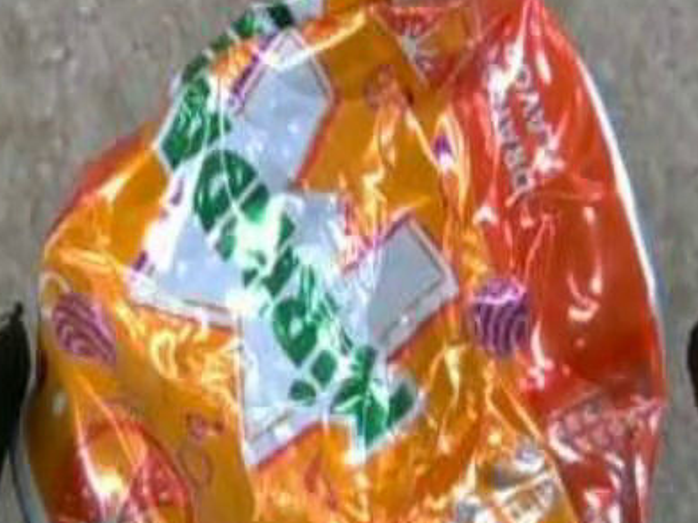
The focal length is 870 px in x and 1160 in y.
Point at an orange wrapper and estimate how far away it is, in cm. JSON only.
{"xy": [343, 423], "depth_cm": 10.5}
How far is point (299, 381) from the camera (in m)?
0.106
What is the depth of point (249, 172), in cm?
11.0
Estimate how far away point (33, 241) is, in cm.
15.1
